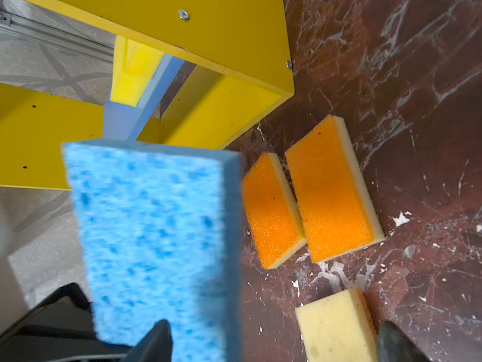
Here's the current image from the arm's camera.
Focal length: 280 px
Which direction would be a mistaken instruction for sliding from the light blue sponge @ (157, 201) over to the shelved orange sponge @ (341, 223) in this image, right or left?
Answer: left
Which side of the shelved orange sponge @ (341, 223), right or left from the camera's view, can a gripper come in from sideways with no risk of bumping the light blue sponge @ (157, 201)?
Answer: right
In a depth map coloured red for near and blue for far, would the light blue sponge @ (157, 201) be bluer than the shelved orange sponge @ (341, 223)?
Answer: no
